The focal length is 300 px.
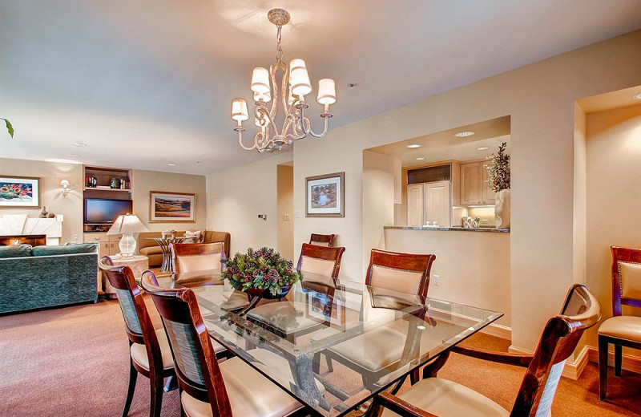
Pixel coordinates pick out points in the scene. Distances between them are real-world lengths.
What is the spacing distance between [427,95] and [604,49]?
4.24 ft

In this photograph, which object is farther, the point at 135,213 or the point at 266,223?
the point at 135,213

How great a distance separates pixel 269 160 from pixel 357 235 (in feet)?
9.98

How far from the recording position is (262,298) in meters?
2.01

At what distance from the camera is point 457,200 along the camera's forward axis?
624 centimetres

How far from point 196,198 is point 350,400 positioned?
8285mm

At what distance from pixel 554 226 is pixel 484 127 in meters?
1.08

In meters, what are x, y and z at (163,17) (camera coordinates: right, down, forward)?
(-0.95, -1.15, 1.83)

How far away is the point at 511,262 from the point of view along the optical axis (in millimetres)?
2535

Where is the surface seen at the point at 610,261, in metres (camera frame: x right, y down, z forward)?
(2.33, 0.42, 2.44)

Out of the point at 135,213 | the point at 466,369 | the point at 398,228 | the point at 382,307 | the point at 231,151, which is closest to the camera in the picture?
the point at 382,307

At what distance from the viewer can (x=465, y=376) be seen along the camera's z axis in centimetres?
222

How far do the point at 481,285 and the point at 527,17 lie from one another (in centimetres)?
230

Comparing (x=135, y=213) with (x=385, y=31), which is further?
(x=135, y=213)

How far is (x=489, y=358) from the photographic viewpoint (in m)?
1.26

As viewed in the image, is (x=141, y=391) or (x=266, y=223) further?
(x=266, y=223)

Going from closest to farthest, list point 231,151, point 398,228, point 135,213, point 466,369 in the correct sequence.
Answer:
1. point 466,369
2. point 398,228
3. point 231,151
4. point 135,213

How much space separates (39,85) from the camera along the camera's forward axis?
9.00 feet

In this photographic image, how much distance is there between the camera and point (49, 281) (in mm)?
3859

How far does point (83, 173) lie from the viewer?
6.93 m

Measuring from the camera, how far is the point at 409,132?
3.25 meters

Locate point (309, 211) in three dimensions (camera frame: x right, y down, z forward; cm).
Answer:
(-16, 4, 452)

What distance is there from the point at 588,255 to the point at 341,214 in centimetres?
248
